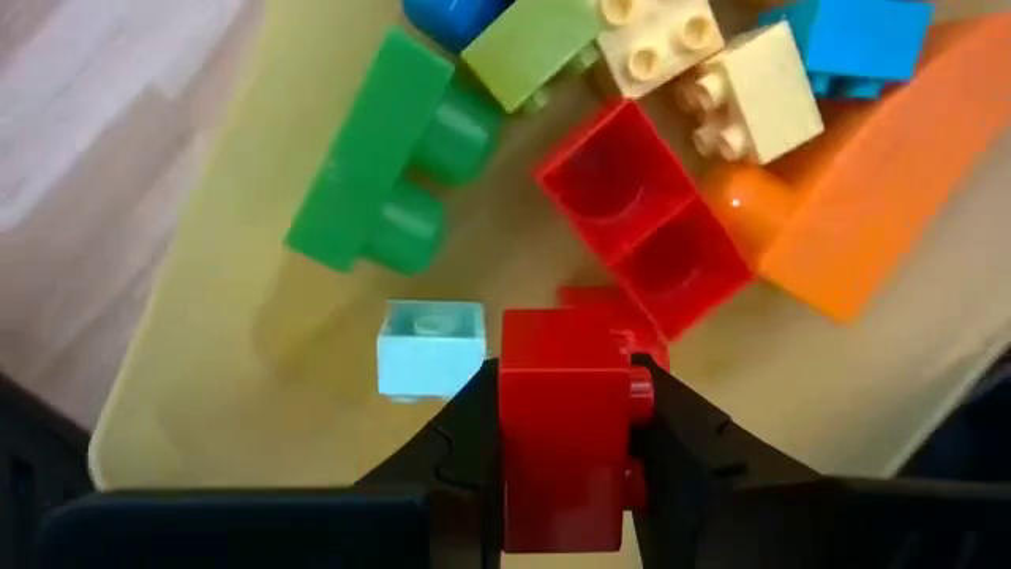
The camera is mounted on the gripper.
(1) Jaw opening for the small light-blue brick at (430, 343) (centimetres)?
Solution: 3.3 centimetres, roughly.
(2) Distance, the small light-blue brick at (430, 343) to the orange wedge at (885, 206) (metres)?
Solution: Just about 0.142 metres.
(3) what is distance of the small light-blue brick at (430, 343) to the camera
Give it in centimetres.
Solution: It's 15.5 centimetres away.
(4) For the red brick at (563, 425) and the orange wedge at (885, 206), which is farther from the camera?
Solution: I think the orange wedge.
